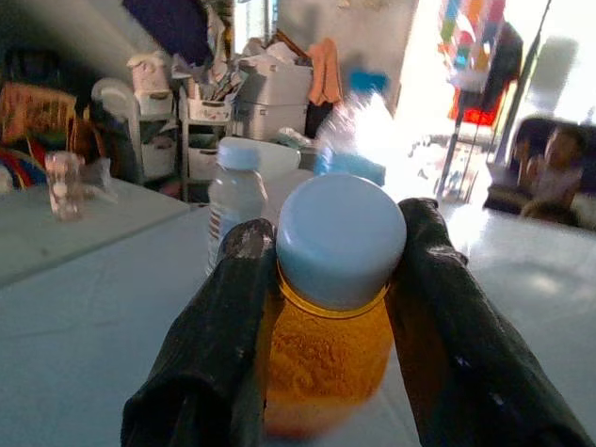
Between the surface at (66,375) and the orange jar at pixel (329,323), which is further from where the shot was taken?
The surface at (66,375).
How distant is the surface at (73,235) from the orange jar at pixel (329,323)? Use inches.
Approximately 40.9 inches.
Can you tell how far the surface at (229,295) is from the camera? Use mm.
Approximately 66 millimetres.
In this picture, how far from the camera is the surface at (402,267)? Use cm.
Approximately 8.2 centimetres.
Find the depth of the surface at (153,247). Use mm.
Approximately 427 millimetres.
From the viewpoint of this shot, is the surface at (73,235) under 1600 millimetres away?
Yes.
